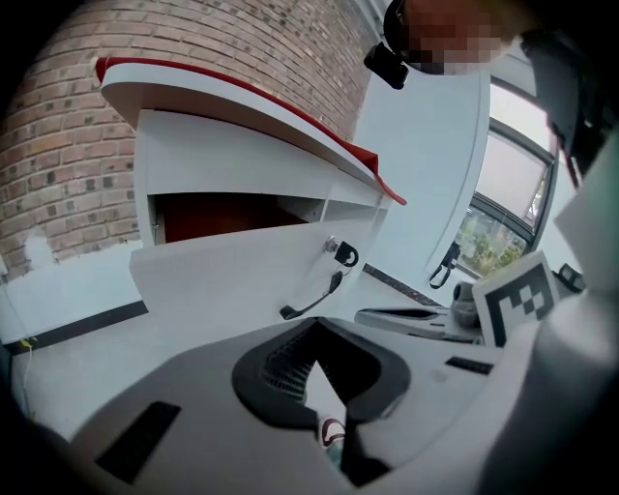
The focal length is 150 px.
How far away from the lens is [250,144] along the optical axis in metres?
0.144

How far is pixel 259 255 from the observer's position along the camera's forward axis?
24.7 cm

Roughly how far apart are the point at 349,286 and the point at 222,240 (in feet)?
3.457

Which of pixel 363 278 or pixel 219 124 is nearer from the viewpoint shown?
pixel 219 124

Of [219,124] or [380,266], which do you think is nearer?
[219,124]

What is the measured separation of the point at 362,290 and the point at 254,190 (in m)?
1.150

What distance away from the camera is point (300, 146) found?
18.8 cm

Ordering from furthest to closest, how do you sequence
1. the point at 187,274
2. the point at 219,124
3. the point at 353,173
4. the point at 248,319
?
the point at 353,173, the point at 248,319, the point at 187,274, the point at 219,124

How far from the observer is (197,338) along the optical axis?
0.655 feet

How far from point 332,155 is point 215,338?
0.398m

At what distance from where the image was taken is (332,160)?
23.5 centimetres

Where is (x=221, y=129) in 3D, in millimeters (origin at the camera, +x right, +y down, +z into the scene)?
(-92, -121, 112)

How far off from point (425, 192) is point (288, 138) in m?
1.263

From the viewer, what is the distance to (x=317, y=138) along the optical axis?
0.467ft

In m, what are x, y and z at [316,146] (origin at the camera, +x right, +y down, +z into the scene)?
(0.008, -0.133, 0.171)

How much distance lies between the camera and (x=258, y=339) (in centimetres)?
7.3

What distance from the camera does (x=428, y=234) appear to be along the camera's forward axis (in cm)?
99.4
